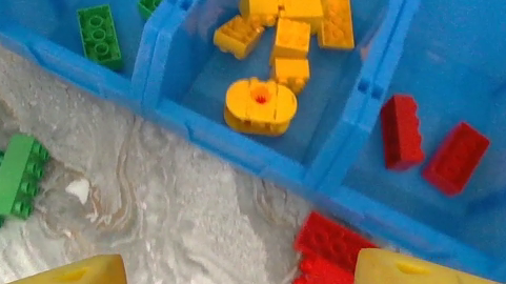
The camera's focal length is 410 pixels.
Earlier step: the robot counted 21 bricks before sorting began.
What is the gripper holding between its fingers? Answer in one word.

Nothing

Is it the yellow bricks at (283, 37) or the red bricks at (330, 258) that's closer to the camera?

the red bricks

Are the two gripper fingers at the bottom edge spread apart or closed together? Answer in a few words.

Spread apart

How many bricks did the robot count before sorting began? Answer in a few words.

21 bricks

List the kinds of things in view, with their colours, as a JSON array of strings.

["green bricks", "yellow bricks", "red bricks", "blue bins", "grey marbled surface", "yellow gripper fingers"]

how wide would u say the yellow bricks at (283, 37) is
Report lengths in mm. A rough figure will do.

35 millimetres

